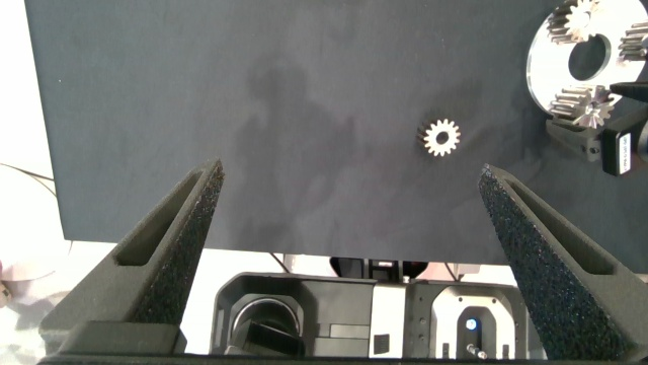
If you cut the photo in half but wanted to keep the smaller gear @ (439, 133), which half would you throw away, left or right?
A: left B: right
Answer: A
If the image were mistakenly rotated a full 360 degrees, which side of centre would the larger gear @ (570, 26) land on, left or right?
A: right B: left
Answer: A
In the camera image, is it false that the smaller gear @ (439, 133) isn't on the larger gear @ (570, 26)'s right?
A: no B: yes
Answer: A
